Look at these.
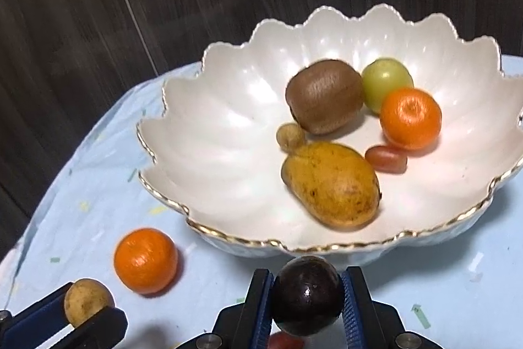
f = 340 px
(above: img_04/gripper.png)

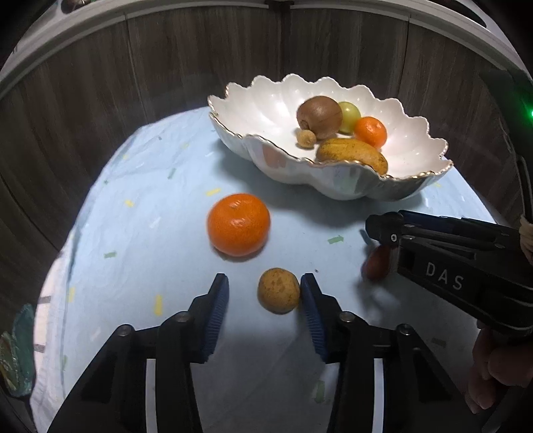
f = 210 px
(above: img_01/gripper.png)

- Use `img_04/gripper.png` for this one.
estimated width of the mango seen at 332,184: 1.8 in
